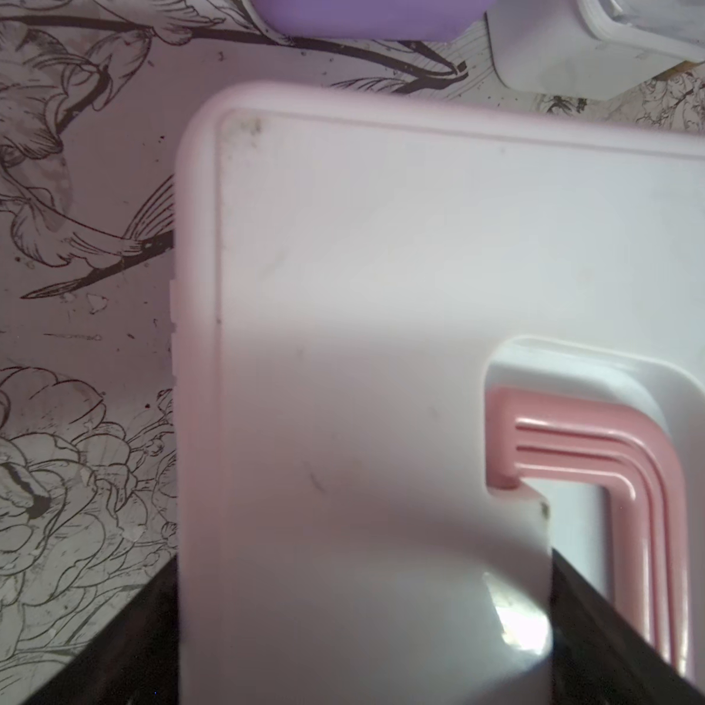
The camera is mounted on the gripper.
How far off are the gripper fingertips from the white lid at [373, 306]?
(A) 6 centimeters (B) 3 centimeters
(A)
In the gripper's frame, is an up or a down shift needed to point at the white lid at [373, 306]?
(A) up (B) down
(A)
